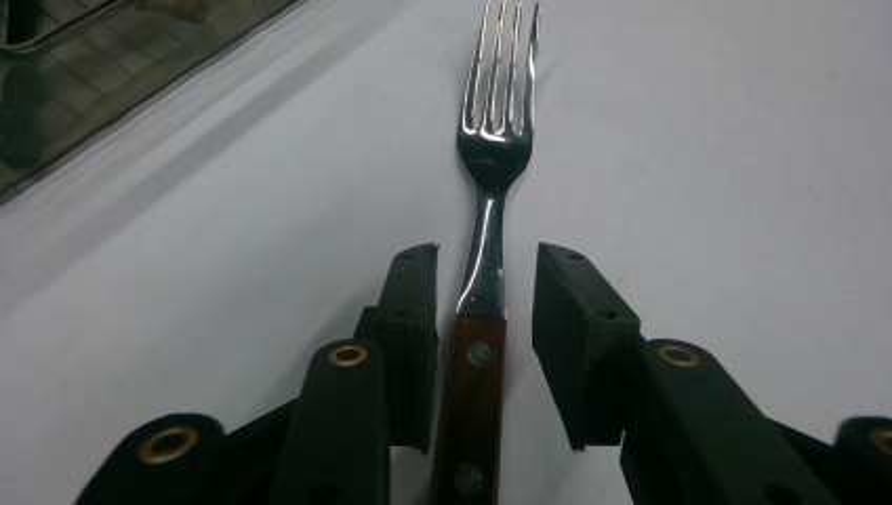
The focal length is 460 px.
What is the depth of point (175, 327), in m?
0.12
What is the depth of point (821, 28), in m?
0.18
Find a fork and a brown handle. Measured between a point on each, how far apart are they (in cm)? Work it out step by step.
Fork: at (493, 142), depth ≈ 14.1 cm
Brown handle: at (470, 432), depth ≈ 8.7 cm
Offset in the image plane ≈ 6.9 cm
Depth offset = 14.1 - 8.7 = 5.4 cm
Total distance = √(offset in the image plane² + depth offset²) = √(6.9² + 5.4²) = 8.8 cm
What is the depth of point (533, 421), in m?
0.11
